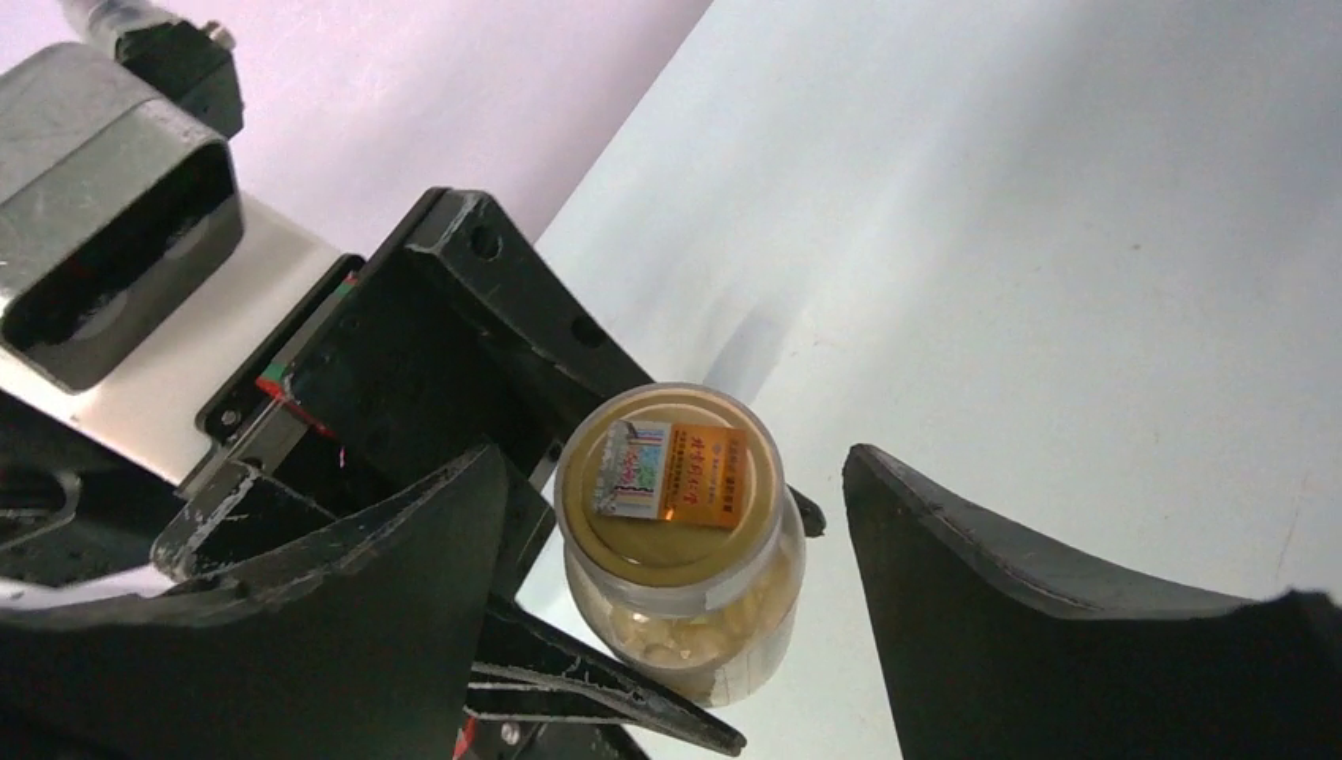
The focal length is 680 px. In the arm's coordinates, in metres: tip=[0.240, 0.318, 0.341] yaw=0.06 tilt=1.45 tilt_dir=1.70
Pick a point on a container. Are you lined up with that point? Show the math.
Container: at (678, 515)
Going straight down, the gripper lands at: (674, 461)
Error right in the picture ≈ 0.017 m
Error up in the picture ≈ -0.024 m
Picture right, in the arm's axes = (cos(yaw), sin(yaw)) = (cos(0.06), sin(0.06)) = (0.998, 0.060)
Picture up, in the arm's axes = (-sin(yaw), cos(yaw)) = (-0.060, 0.998)
Move = error right * picture right + error up * picture up = 0.017 * (0.998, 0.060) + (-0.024) * (-0.060, 0.998) = (0.018, -0.023) m
New position = tip + move = (0.240, 0.318) + (0.018, -0.023) = (0.258, 0.295) m
Length of the move = sqrt(0.018^2 + (-0.023)^2) = 0.029 m
Lined up (within 0.02 m)? 0.029 >= 0.02, so no
